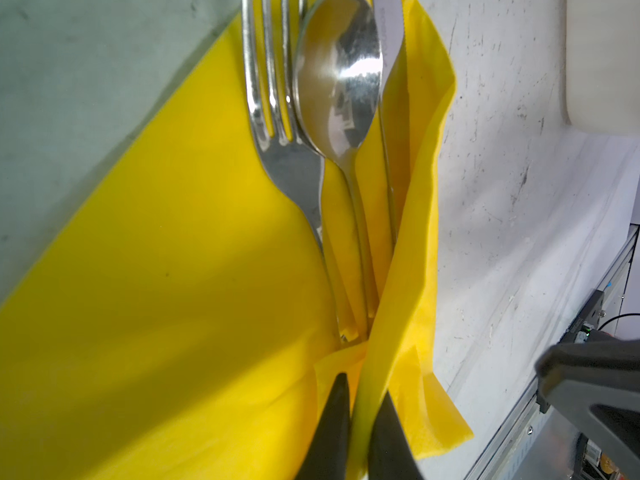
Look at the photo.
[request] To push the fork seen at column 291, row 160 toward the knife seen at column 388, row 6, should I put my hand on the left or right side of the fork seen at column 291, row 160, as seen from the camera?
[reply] left
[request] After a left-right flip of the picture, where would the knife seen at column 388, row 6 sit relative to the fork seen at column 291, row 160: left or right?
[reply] left
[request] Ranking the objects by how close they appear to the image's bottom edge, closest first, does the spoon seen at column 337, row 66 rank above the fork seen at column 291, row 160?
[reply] no
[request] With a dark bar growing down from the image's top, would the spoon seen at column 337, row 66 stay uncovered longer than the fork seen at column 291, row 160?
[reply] no
